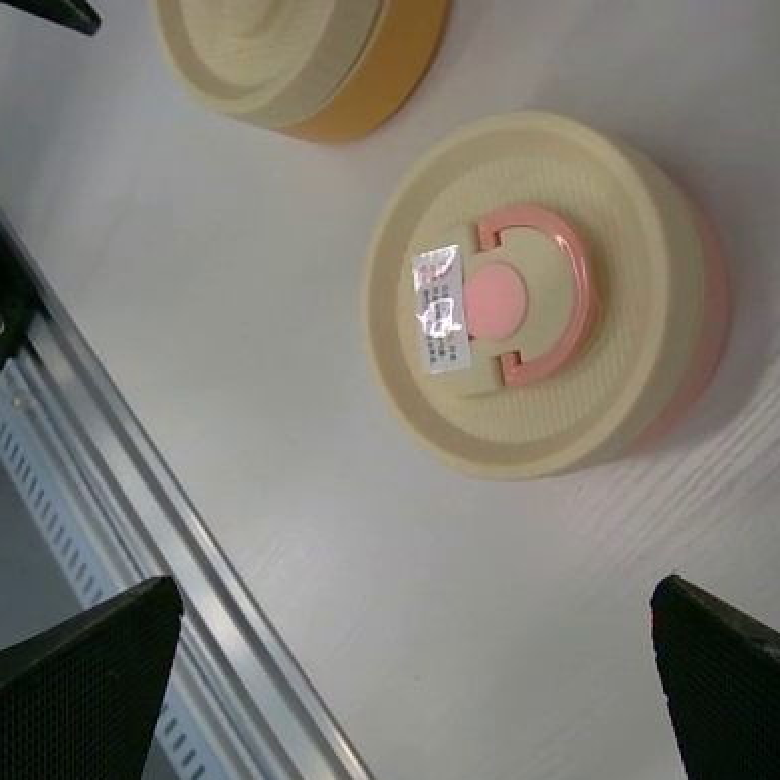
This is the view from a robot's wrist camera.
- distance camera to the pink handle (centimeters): 24.2
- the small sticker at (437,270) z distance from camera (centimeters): 26.2
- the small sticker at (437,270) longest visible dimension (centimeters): 4.1
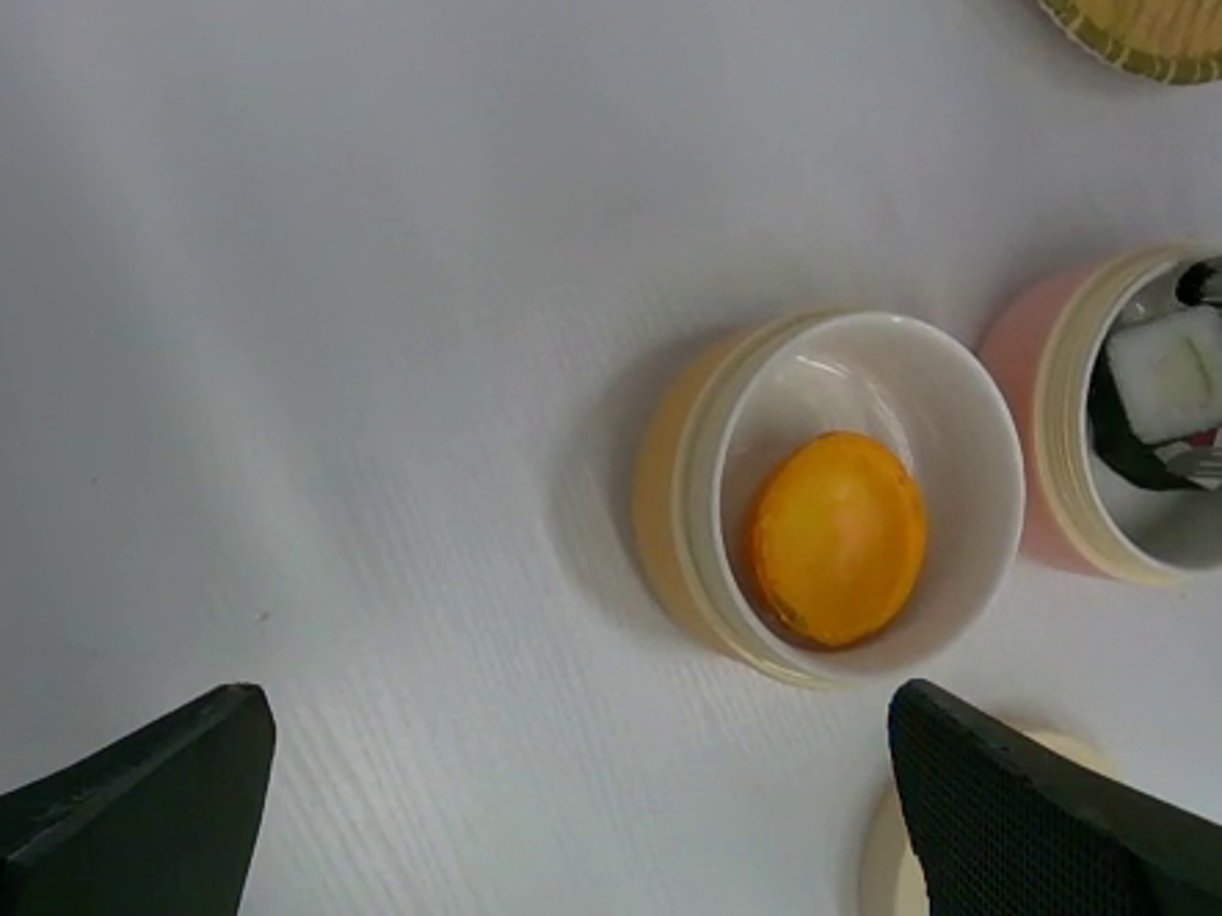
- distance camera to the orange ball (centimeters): 32.9
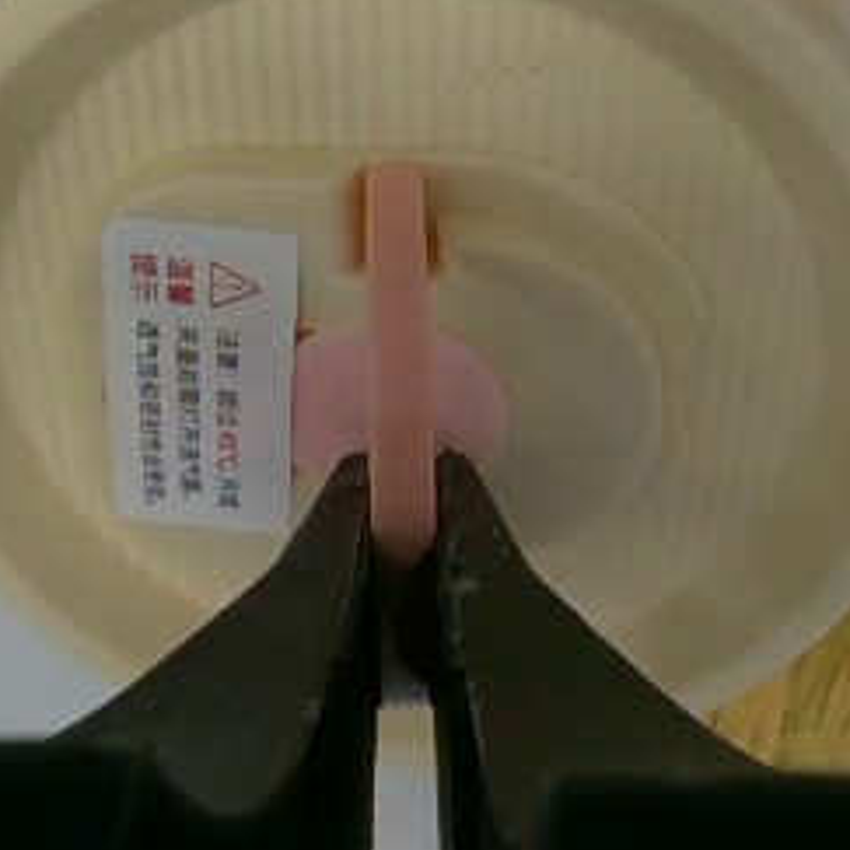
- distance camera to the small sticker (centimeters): 14.1
